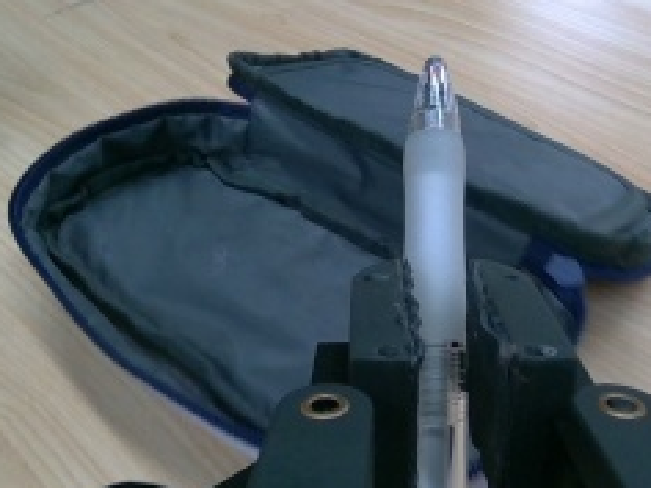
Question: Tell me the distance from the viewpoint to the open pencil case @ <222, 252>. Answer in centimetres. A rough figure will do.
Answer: Its depth is about 26 cm.

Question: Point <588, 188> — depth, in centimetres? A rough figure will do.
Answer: Roughly 23 cm.

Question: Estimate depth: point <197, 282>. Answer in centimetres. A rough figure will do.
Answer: Roughly 24 cm from the viewpoint.

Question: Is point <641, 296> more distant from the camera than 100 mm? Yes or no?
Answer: yes

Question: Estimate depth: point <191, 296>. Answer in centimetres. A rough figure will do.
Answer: Point <191, 296> sits about 24 cm away.

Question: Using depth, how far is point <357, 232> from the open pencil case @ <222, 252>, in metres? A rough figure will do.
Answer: 0.06 m or so.

